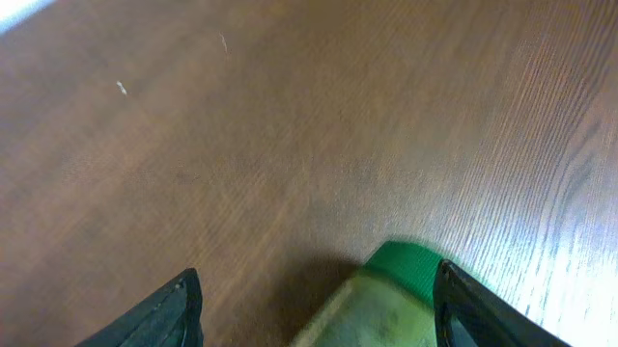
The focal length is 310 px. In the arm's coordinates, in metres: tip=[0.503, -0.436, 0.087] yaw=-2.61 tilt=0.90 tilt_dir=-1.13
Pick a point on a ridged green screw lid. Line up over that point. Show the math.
Ridged green screw lid: pixel (402, 260)
Going straight down, the gripper lands at: (289, 301)
Gap right in the image ≈ 0.051 m
Gap up in the image ≈ 0.016 m
Image right, in the arm's axes = (cos(yaw), sin(yaw)) = (cos(-2.61), sin(-2.61)) = (-0.862, -0.507)
Image up, in the arm's axes = (-sin(yaw), cos(yaw)) = (0.507, -0.862)
Move = gap right * image right + gap up * image up = 0.051 * (-0.862, -0.507) + 0.016 * (0.507, -0.862) = (-0.036, -0.040) m
New position = tip + move = (0.503, -0.436) + (-0.036, -0.040) = (0.467, -0.476) m
Length of the move = sqrt((-0.036)^2 + (-0.040)^2) = 0.054 m
Lined up before the move (within 0.02 m)? 0.054 >= 0.02, so no
